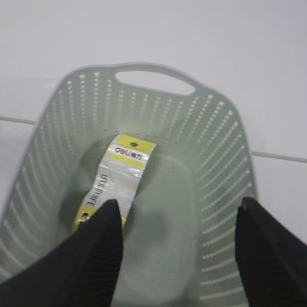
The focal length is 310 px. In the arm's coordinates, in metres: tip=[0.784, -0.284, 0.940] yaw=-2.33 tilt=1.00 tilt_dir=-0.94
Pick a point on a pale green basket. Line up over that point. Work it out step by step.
Pale green basket: at (225, 148)
Spot straight below the gripper: (121, 275)
Gap right in the image ≈ 0.070 m
Gap up in the image ≈ 0.090 m
Image right, in the arm's axes = (cos(yaw), sin(yaw)) = (cos(-2.33), sin(-2.33)) = (-0.688, -0.725)
Image up, in the arm's axes = (-sin(yaw), cos(yaw)) = (0.725, -0.688)
Move = gap right · image right + gap up · image up = 0.070 · (-0.688, -0.725) + 0.090 · (0.725, -0.688) = (0.017, -0.113) m
Target = tip + move = (0.784, -0.284) + (0.017, -0.113) = (0.801, -0.397) m
Length of the move = √(0.017² + (-0.113)²) = 0.114 m
Lined up before moving (within 0.02 m)? 0.114 ≥ 0.02, so no
